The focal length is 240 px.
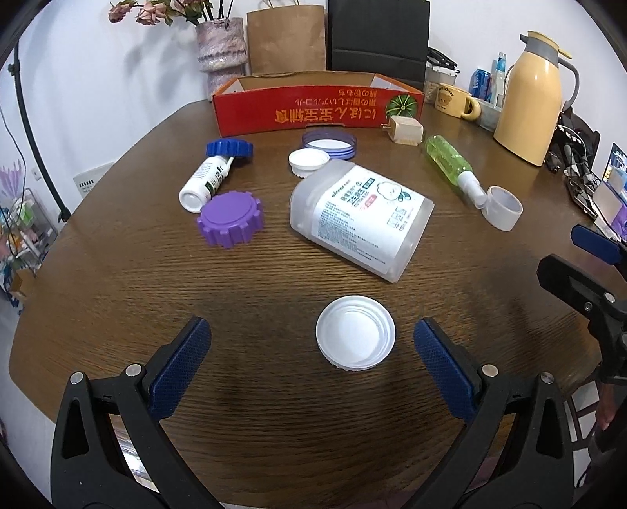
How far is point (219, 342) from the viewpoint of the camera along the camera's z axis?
0.126 m

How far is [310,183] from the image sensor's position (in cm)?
15.1

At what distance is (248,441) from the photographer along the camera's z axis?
0.292ft

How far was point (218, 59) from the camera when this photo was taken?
42.0cm

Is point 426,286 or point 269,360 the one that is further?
point 426,286

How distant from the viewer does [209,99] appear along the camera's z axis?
1.713ft

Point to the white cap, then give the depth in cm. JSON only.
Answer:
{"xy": [356, 338], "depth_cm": 11.3}

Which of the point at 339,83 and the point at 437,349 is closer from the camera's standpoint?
the point at 437,349

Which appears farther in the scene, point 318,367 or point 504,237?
point 504,237

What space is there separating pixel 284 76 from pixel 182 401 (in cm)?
57.5

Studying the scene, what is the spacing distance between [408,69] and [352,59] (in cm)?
15.2

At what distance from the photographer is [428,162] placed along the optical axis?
0.272 m

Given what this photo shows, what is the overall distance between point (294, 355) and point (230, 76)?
644 millimetres

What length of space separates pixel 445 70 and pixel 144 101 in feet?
3.057

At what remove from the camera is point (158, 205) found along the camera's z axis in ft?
0.706

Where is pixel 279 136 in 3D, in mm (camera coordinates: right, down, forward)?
(-46, -157, 313)

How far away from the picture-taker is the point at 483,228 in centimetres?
19.1

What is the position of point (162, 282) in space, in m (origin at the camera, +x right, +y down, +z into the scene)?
(-0.110, 0.026, 0.152)
